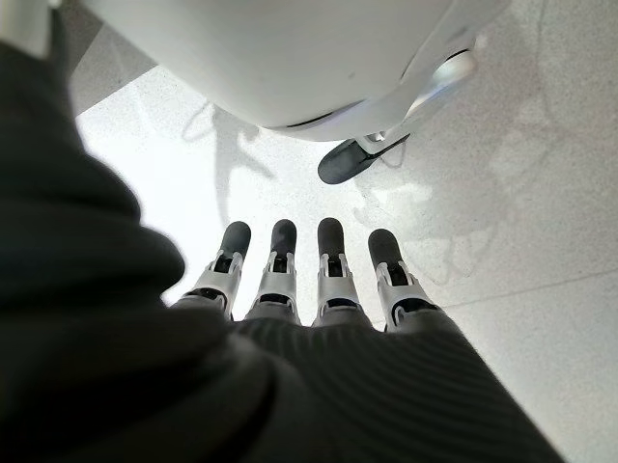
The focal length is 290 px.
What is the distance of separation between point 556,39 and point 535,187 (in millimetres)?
219

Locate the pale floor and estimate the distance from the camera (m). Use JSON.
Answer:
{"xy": [541, 222], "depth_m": 0.486}

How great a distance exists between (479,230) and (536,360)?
276 millimetres

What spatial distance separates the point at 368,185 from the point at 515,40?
0.995 feet

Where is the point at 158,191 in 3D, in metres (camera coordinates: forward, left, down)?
(0.709, 0.310, -0.102)

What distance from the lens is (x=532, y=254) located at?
1.651ft

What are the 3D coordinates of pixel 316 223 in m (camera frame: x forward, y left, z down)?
(0.623, -0.067, -0.021)

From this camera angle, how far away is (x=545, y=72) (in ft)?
1.399

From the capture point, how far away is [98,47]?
0.662 m

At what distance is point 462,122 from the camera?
0.488m

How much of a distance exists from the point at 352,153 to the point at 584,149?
0.349 m

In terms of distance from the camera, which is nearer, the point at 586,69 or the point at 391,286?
the point at 391,286

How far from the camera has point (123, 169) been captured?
0.720 m

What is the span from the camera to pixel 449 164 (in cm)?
51.5

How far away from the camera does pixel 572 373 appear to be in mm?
522

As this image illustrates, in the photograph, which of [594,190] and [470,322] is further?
[470,322]

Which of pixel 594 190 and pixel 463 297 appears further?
pixel 463 297

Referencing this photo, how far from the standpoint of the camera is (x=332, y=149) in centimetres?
56.0
